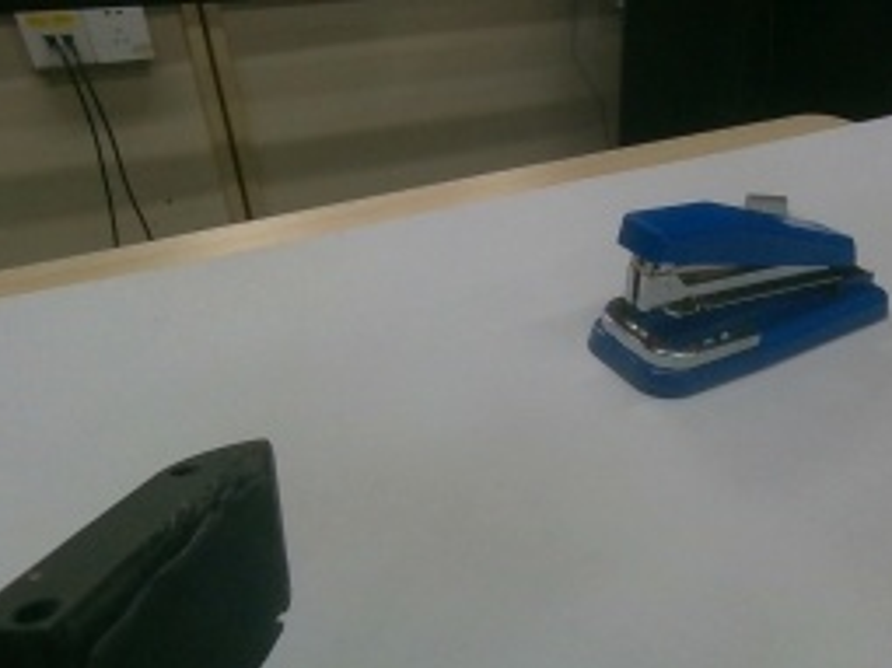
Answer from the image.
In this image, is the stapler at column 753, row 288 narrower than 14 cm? Yes
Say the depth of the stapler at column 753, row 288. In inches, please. 12.1
